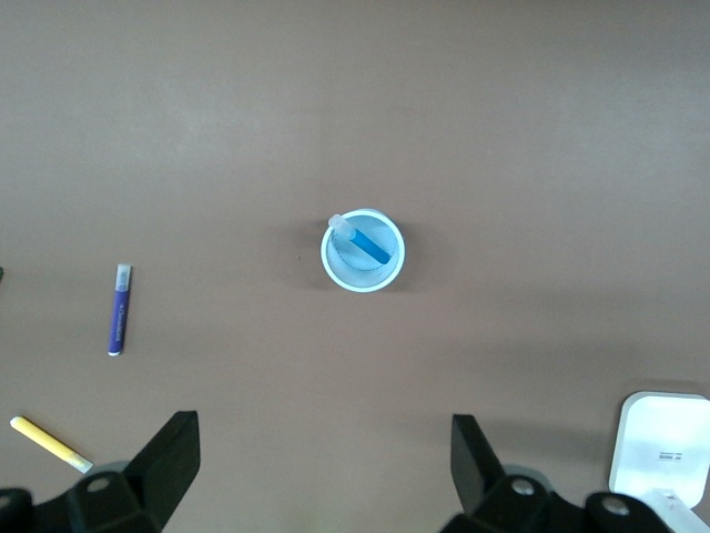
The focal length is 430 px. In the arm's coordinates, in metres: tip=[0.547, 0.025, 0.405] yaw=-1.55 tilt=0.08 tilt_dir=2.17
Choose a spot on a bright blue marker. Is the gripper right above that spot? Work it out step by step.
Bright blue marker: at (365, 244)
Going straight down, the gripper lands at: (365, 266)
Offset right in the image ~ 0.002 m
Offset up in the image ~ 0.033 m
Image right, in the arm's axes = (cos(yaw), sin(yaw)) = (cos(-1.55), sin(-1.55)) = (0.021, -1.000)
Image up, in the arm's axes = (-sin(yaw), cos(yaw)) = (1.000, 0.021)
Move = offset right * image right + offset up * image up = 0.002 * (0.021, -1.000) + 0.033 * (1.000, 0.021) = (0.033, -0.001) m
New position = tip + move = (0.547, 0.025) + (0.033, -0.001) = (0.580, 0.024) m
Distance to move = sqrt(0.033**2 + (-0.001)**2) = 0.033 m
Lined up (within 0.02 m)? 0.033 >= 0.02, so no
